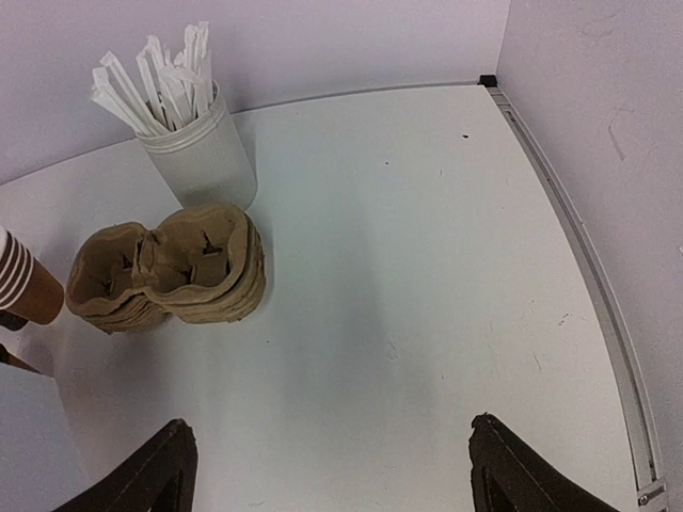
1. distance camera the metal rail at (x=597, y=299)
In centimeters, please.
35.5 cm
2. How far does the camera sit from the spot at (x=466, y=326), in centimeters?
35.1 cm
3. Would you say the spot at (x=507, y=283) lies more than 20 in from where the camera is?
no
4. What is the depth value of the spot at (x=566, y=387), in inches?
12.0 in
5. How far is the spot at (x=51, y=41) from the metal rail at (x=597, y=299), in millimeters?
859 mm
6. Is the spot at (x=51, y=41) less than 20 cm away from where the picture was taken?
no
